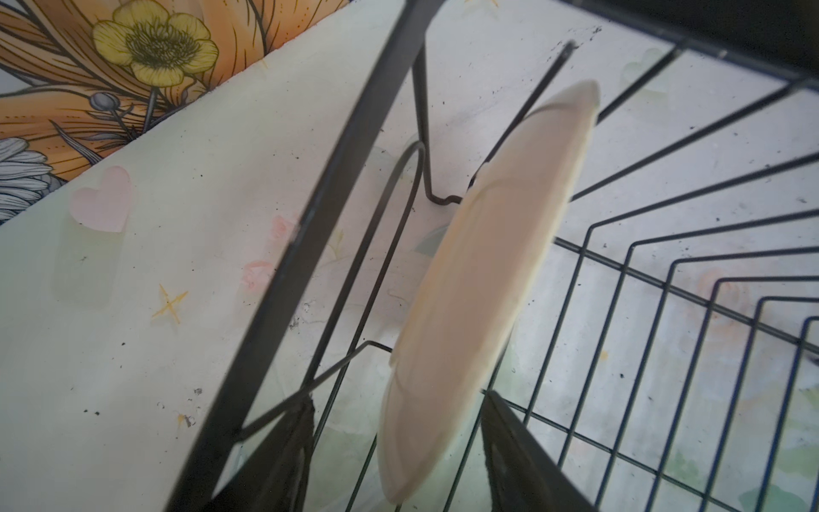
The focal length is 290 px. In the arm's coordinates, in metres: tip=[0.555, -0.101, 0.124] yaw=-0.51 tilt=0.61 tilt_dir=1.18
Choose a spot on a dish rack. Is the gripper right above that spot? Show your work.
Dish rack: pixel (226, 431)
Spot straight below the gripper: (408, 347)
Error right in the image ≈ -0.031 m
Error up in the image ≈ 0.012 m (measured in the arm's xy plane; from this camera angle, the point appears below the landing spot)
Image right, in the arm's axes = (cos(yaw), sin(yaw)) = (cos(-0.51), sin(-0.51)) = (0.873, -0.488)
Image up, in the arm's axes = (-sin(yaw), cos(yaw)) = (0.488, 0.873)
Move = error right · image right + error up · image up = -0.031 · (0.873, -0.488) + 0.012 · (0.488, 0.873) = (-0.021, 0.026) m
New position = tip + move = (0.555, -0.101) + (-0.021, 0.026) = (0.534, -0.075) m
Distance to move = √((-0.021)² + 0.026²) = 0.033 m
Lined up (within 0.02 m)? 0.033 ≥ 0.02, so no
